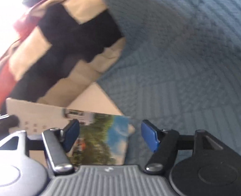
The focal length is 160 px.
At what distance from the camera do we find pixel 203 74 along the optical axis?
0.622 feet

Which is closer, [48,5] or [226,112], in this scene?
[226,112]

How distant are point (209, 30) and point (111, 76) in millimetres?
214

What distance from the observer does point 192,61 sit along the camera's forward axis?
20.3 centimetres

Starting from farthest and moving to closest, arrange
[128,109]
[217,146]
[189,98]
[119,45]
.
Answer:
[119,45] > [128,109] > [189,98] > [217,146]

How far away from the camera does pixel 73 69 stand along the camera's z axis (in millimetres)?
308

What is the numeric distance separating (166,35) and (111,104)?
0.475 ft

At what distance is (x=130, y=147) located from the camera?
0.677 feet

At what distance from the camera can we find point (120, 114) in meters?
0.245

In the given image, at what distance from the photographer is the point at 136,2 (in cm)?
19.9

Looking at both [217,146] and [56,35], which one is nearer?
[217,146]

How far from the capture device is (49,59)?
284 mm

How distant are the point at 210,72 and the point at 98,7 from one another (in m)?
0.243

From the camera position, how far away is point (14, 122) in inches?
7.82

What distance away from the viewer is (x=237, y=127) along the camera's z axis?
136mm

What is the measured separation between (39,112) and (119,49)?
211mm

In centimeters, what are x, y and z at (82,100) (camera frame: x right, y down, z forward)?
(-8.0, 0.6, 32.4)

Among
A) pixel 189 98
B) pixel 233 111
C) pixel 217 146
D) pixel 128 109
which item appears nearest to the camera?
pixel 217 146

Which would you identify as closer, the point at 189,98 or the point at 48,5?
the point at 189,98

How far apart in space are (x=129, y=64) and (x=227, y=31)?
0.208 meters

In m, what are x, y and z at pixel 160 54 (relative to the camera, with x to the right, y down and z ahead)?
(0.070, -0.074, 0.253)

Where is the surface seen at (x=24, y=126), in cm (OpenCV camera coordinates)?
(-14.6, 4.6, 20.3)

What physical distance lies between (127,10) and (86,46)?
112 mm
